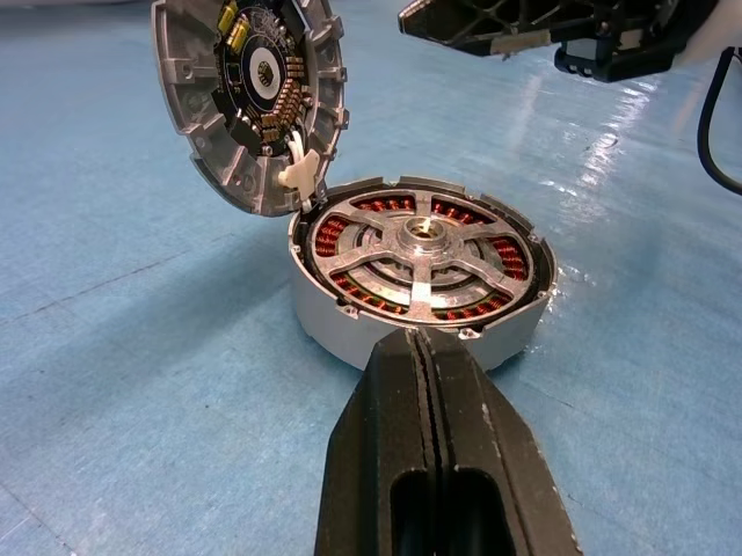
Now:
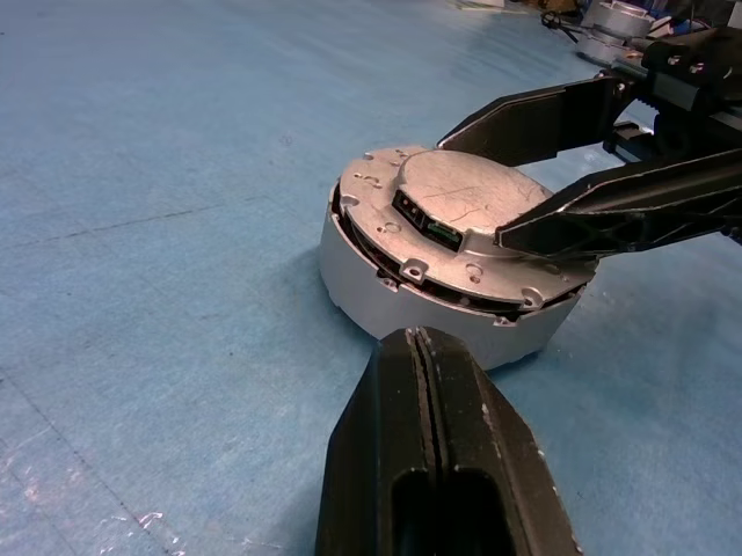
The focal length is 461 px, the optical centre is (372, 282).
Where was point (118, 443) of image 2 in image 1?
[100, 519]
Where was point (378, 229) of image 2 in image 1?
moved
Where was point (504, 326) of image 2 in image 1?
[471, 337]
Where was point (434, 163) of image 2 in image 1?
moved
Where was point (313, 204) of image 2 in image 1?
[279, 234]
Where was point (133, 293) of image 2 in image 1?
[105, 360]
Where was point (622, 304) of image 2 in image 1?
[604, 284]
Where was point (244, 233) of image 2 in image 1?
[212, 277]
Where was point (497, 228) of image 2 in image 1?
moved
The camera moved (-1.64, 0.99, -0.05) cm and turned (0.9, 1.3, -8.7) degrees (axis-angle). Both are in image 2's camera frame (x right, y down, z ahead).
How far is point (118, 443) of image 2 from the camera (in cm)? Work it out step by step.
Same point in image 1: (100, 519)
Lens distortion: small
Without the rotation = (100, 519) rotated by (-0.9, -1.3, 8.7) degrees = (49, 486)
Parallax in x = 49 - 118 = -69 px
Pixels from centre = 49 - 372 = -323 px
Depth = (focal length * move right - pixels from centre * move ahead) / parallax = (461 * (-1.64) - (-323) * (-0.05)) / (-69) = (-756.04 - 16.15) / (-69) = -772.19 / (-69) = 11.2 cm
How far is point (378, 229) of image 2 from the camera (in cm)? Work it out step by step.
Same point in image 1: it moved, so can't triangulate
Estimated depth ≈ 14.0 cm
